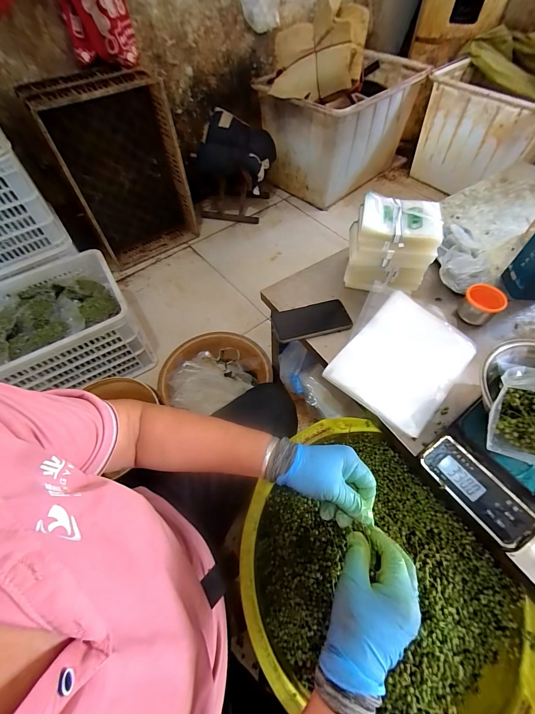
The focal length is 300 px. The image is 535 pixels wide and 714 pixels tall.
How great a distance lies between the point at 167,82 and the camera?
44.92 inches

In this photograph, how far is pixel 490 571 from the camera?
1.389 feet

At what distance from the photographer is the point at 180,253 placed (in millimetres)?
1366

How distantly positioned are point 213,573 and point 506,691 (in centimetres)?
39.3

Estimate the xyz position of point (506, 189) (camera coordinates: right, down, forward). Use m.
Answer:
(0.701, -0.491, 0.874)

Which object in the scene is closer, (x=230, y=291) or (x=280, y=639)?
(x=280, y=639)

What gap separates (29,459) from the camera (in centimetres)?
23.0

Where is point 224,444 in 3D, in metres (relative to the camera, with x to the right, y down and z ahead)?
(-0.053, 0.107, 0.371)

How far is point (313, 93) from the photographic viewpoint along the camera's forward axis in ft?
4.130

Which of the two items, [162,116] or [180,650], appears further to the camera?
[162,116]

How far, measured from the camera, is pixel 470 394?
0.516 m

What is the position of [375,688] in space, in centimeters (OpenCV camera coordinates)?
(9.1, 27.9, 25.5)

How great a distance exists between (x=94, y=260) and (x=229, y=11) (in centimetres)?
106.3

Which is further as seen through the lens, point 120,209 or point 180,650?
point 120,209

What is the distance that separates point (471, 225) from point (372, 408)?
25.10 inches

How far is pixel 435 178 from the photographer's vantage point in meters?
1.632

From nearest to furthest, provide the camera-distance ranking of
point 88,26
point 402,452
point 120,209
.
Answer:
1. point 402,452
2. point 88,26
3. point 120,209

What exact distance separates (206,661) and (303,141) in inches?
66.58

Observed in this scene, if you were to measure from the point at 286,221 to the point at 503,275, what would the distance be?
41.44 inches

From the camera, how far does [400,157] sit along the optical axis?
73.04 inches

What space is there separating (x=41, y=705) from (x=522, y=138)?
82.58 inches

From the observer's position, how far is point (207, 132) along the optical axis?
4.219 ft

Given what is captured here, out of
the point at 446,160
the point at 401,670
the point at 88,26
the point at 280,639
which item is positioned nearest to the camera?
the point at 401,670
